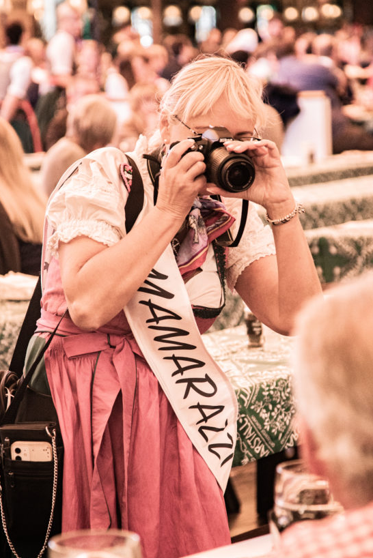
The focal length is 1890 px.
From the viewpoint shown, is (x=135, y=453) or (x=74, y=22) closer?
(x=135, y=453)

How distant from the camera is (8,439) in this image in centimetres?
318

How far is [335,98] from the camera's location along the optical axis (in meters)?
18.8

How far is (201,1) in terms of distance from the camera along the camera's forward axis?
1599 inches

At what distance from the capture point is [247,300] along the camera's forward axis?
3655 mm

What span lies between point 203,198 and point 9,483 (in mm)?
634

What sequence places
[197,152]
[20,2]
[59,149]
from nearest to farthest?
1. [197,152]
2. [59,149]
3. [20,2]

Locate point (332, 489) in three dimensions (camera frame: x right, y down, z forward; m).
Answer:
(0.13, 0.19, 1.72)

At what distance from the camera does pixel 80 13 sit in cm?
2773

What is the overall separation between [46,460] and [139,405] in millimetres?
194

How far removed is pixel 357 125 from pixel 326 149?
355cm

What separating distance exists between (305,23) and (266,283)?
40783 mm

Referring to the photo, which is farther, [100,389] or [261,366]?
[261,366]

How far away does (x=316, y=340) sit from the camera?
5.22ft

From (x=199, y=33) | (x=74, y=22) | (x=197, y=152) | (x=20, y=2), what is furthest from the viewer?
(x=199, y=33)

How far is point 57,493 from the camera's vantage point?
3.21 metres

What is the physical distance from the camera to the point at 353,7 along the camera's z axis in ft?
148

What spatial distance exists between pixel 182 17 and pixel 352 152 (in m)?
24.7

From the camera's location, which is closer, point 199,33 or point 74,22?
point 74,22

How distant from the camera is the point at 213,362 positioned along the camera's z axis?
131 inches

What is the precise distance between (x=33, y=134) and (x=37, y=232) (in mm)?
9658

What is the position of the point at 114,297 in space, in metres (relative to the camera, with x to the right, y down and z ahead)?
(-0.11, 0.03, 3.01)

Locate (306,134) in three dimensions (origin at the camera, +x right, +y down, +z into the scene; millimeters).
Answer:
(1124, -1361, 17740)
